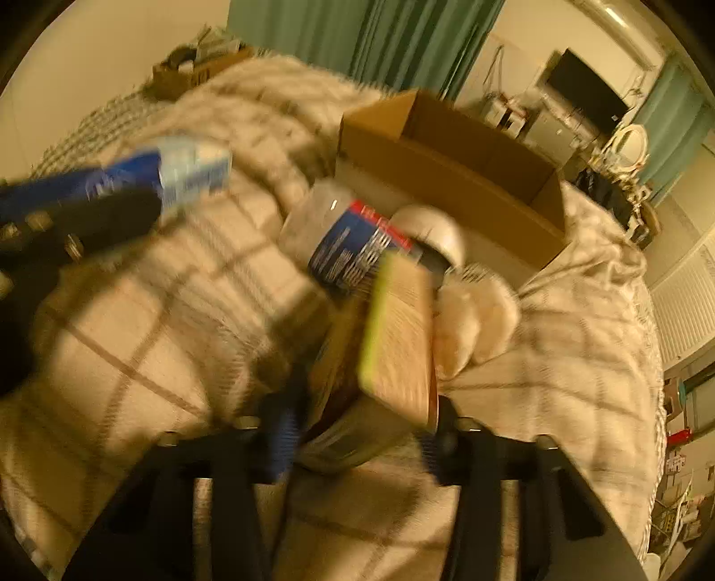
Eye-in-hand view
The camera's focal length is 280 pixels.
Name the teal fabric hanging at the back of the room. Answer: Curtains
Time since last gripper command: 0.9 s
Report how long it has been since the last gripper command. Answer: It has been 0.9 s since the last gripper command.
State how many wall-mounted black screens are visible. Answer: There is one black screen on the wall.
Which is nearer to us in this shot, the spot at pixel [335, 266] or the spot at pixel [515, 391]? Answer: the spot at pixel [515, 391]
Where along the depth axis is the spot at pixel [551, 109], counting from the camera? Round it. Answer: 126 cm
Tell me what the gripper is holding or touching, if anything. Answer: The gripper is holding a box-shaped item with a pale front and a yellow-green edge.
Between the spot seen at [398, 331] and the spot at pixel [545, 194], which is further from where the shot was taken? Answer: the spot at pixel [545, 194]
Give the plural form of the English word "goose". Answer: The plural of "goose" is "geese".
